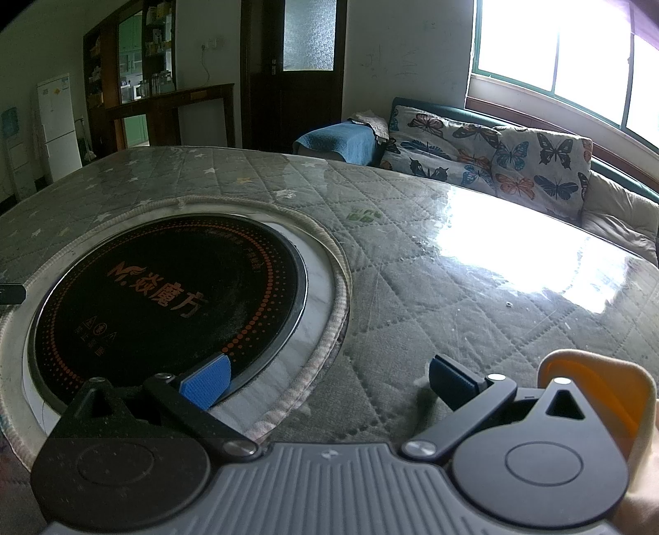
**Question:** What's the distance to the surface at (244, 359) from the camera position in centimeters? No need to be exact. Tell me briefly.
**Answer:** Somewhere near 16 centimetres.

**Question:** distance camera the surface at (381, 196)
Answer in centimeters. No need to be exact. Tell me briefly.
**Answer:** Depth: 34 centimetres.

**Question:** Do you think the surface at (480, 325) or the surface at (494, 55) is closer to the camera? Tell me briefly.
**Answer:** The surface at (480, 325) is closer to the camera.

